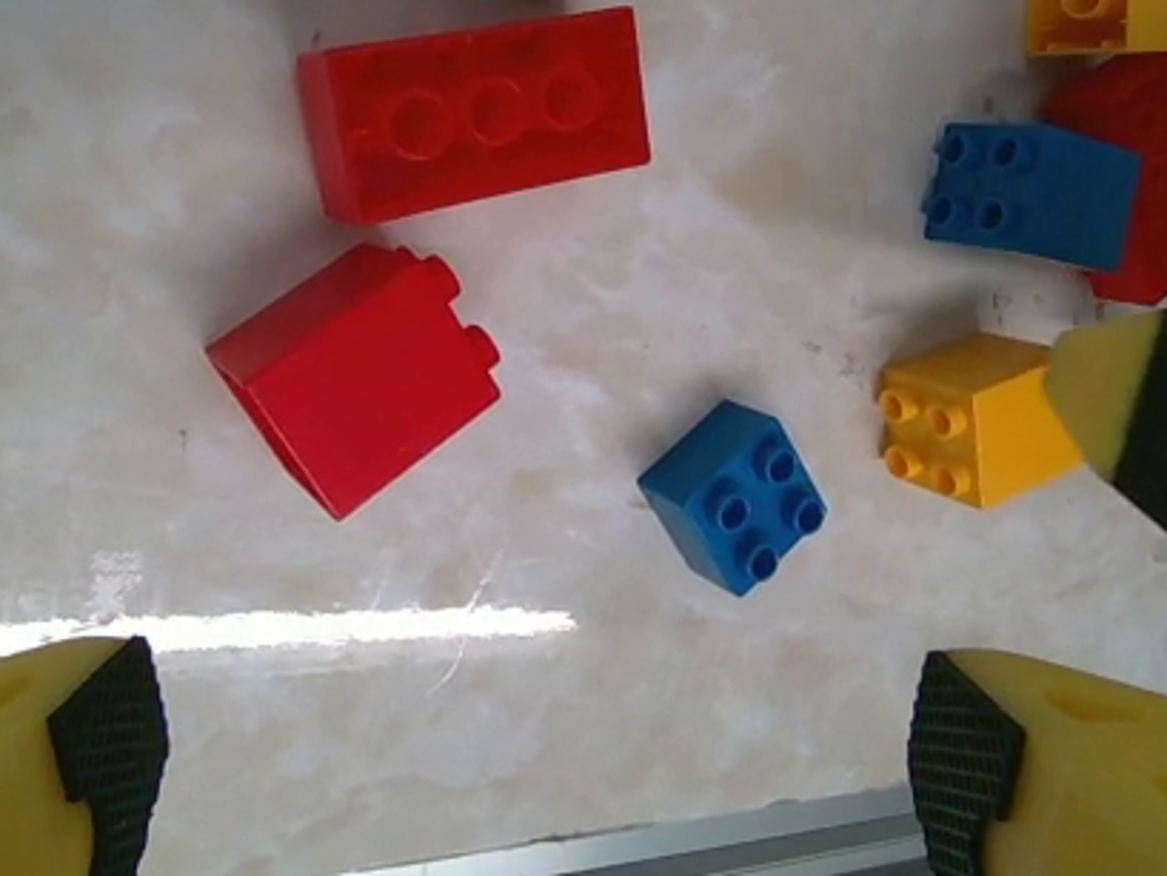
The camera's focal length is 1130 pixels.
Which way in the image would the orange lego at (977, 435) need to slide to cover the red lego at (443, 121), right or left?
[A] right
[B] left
B
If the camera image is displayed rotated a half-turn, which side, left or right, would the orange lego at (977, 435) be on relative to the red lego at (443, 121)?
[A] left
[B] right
A
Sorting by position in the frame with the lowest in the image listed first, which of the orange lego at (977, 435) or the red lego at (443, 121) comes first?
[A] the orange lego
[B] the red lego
A
